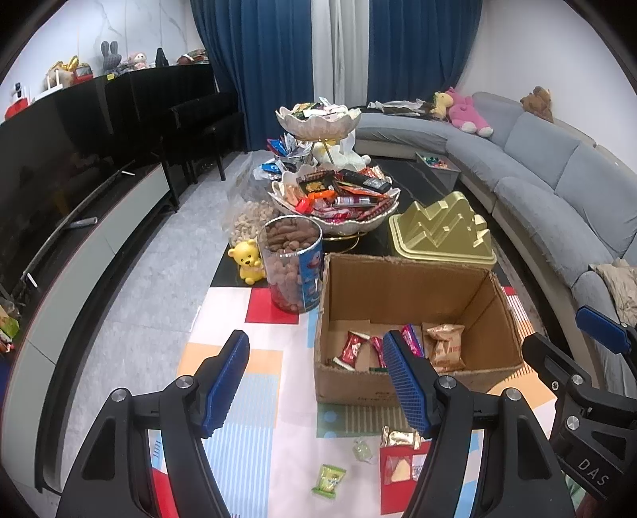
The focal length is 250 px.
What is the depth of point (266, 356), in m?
0.37
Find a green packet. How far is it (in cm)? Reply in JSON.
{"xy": [330, 475], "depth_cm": 22.9}
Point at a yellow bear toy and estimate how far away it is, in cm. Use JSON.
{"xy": [244, 254], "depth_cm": 43.8}
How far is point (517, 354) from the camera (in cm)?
19.3
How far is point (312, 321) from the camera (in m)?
0.41
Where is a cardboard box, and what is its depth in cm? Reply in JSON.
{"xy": [370, 295], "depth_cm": 34.3}
